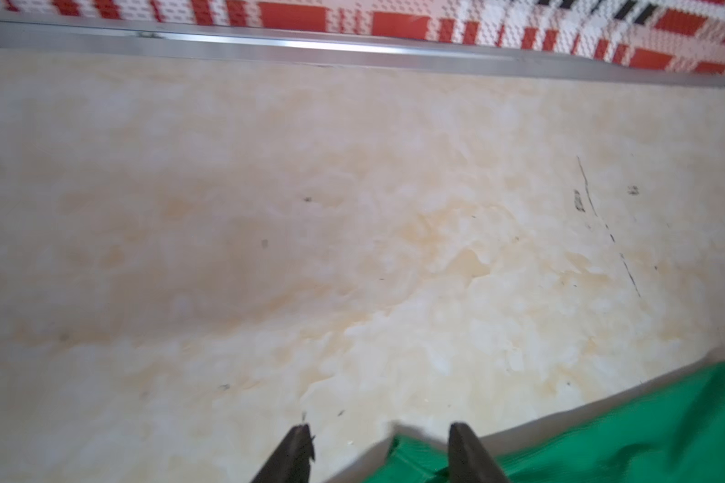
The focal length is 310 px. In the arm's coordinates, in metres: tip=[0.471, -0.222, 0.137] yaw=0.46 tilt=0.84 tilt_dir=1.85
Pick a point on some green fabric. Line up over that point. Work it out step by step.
Green fabric: at (663, 472)
Going straight down, the gripper lands at: (338, 414)
Gap right in the image ≈ 0.253 m
Gap up in the image ≈ -0.045 m
Image right, in the arm's axes = (cos(yaw), sin(yaw)) = (cos(0.46), sin(0.46)) = (0.896, 0.444)
Image up, in the arm's axes = (-sin(yaw), cos(yaw)) = (-0.444, 0.896)
Move = gap right * image right + gap up * image up = 0.253 * (0.896, 0.444) + (-0.045) * (-0.444, 0.896) = (0.247, 0.072) m
Target = tip + move = (0.471, -0.222) + (0.247, 0.072) = (0.718, -0.150) m
Distance to move = sqrt(0.247^2 + 0.072^2) = 0.257 m
Lined up before moving (within 0.02 m)? 0.257 >= 0.02, so no
